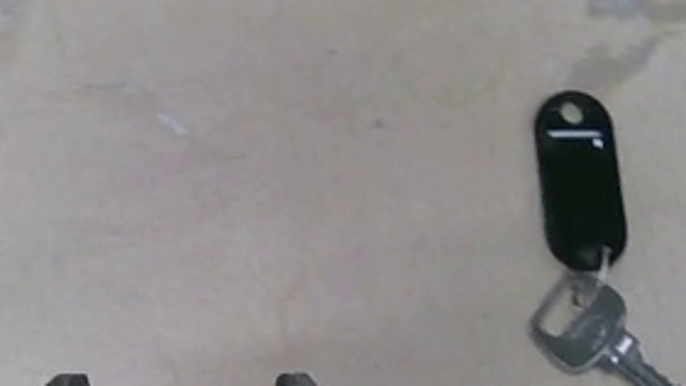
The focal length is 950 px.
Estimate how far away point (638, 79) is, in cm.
25.9
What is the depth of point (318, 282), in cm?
24.2
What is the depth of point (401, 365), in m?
0.239
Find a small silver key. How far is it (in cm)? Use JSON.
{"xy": [594, 338], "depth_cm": 24.4}
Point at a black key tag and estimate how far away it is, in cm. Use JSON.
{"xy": [577, 152], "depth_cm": 25.2}
